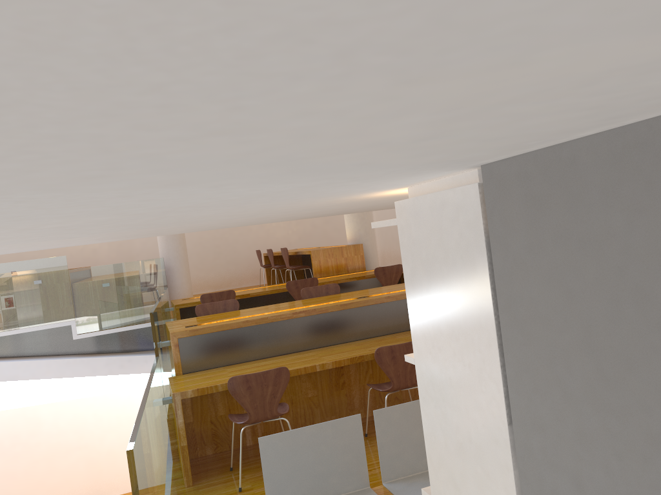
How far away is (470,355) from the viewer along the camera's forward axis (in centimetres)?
110

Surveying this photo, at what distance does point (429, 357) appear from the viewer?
4.13 ft

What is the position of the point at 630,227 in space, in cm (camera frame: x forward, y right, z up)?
(70, 37, 2)

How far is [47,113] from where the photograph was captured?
0.32 meters

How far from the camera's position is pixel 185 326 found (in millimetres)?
4373

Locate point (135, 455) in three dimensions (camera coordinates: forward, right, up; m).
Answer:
(2.19, -0.74, -0.80)

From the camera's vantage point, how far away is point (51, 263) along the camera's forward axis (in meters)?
6.64

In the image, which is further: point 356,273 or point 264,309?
point 356,273

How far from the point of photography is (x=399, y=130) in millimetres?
519

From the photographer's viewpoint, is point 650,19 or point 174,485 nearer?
point 650,19

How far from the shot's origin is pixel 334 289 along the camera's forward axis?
214 inches

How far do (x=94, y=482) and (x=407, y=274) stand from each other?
10.7 meters

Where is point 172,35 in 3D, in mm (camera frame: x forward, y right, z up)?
(227, -63, 84)

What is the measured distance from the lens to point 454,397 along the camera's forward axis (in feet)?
3.86

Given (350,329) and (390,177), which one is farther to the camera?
(350,329)

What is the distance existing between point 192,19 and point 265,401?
349 centimetres

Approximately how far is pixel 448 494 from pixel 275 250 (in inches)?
401

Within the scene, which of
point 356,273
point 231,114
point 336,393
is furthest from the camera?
point 356,273

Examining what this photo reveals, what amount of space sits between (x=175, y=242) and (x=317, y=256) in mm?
2493

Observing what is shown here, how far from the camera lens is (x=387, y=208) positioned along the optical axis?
98.7 inches

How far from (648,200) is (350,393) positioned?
13.2ft

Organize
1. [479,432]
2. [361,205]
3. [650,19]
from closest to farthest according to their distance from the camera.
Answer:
[650,19] → [479,432] → [361,205]

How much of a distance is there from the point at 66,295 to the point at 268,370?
4182mm
